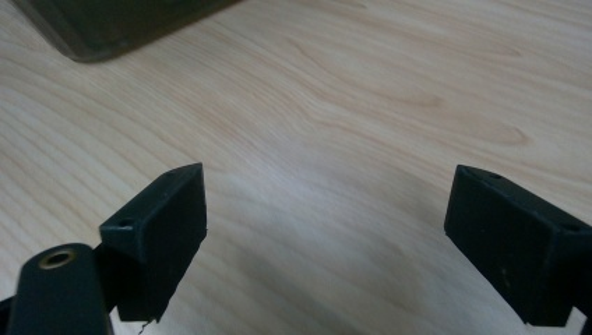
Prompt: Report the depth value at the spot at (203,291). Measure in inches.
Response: 4.4 inches

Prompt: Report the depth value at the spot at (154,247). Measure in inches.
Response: 2.6 inches

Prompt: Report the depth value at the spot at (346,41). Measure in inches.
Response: 7.4 inches

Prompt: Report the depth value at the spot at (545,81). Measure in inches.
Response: 6.4 inches

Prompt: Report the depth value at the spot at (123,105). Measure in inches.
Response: 6.4 inches

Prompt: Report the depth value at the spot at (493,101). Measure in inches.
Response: 6.2 inches

